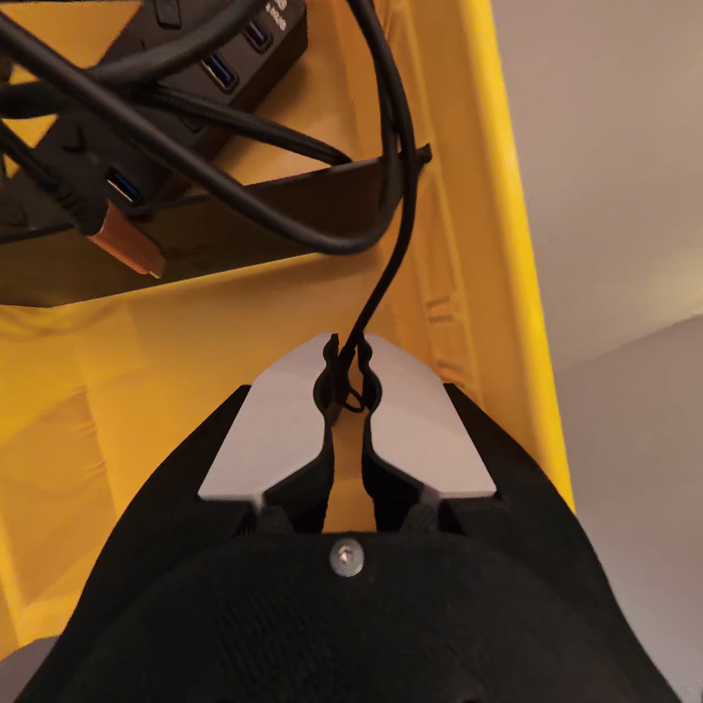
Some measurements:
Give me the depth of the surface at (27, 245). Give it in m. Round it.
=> 0.09 m.
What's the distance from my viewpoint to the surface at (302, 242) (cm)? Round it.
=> 6 cm.
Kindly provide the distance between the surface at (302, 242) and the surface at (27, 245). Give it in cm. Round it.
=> 10 cm.
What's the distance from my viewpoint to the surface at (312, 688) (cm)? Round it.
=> 4 cm.
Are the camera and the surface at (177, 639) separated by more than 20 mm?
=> Yep.
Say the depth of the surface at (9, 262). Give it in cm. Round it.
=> 10 cm.
